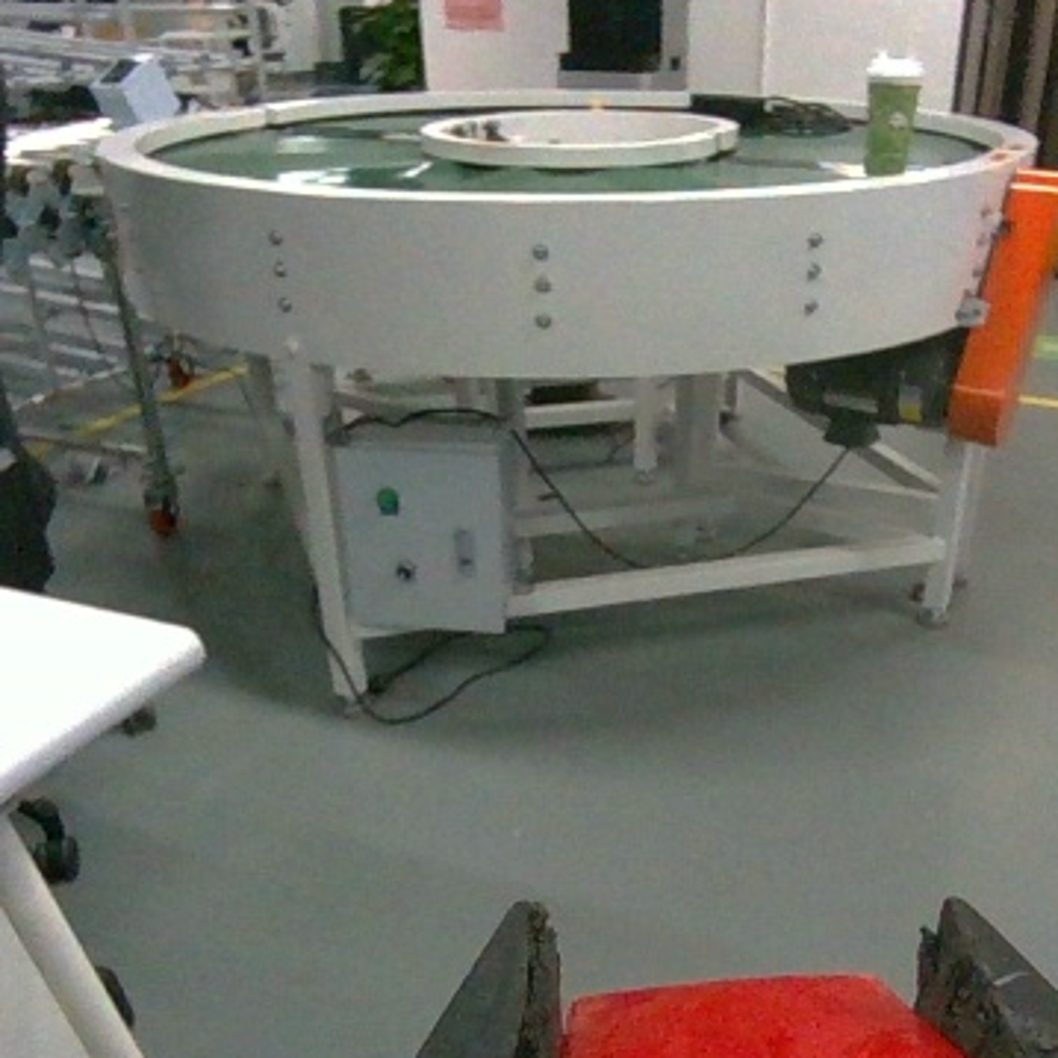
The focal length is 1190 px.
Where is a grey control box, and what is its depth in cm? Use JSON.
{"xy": [425, 487], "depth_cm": 181.7}
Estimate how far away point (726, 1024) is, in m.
0.087
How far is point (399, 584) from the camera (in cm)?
190.4
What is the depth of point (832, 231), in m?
1.650
